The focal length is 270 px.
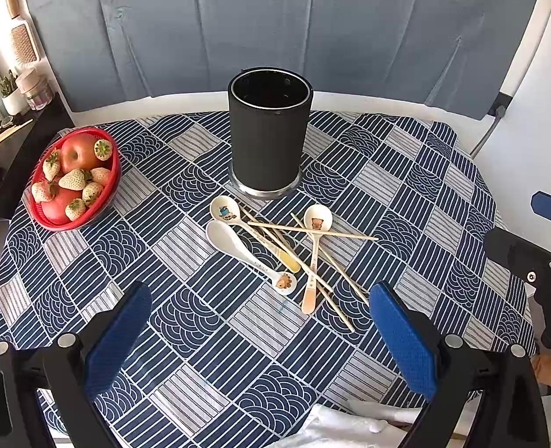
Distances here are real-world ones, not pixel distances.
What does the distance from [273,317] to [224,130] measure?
0.34 metres

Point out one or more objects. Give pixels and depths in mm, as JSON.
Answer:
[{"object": "bench", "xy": [216, 344], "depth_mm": 298}, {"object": "tall black holder", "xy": [269, 133], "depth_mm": 304}, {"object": "grey-blue fabric backdrop", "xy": [259, 10], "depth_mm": 373}]

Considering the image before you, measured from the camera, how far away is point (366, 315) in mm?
332

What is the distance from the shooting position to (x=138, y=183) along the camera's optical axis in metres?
0.40

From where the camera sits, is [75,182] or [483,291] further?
[483,291]

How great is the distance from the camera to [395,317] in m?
0.09

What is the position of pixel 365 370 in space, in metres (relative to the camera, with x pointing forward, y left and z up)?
(0.294, -0.115, -0.186)

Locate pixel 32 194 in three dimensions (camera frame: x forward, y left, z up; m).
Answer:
(0.292, 0.376, 0.039)

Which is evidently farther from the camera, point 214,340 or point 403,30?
point 403,30

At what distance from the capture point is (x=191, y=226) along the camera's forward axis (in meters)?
0.37

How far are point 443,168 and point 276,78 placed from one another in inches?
15.48

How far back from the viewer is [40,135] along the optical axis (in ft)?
1.32

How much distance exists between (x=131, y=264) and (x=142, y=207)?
9.4 centimetres

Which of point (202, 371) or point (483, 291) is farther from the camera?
point (483, 291)

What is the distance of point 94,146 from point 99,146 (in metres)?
0.02

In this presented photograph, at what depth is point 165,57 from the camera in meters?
0.44

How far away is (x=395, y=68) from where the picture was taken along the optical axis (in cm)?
48.8

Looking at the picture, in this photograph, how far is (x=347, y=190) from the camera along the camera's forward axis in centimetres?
42.9
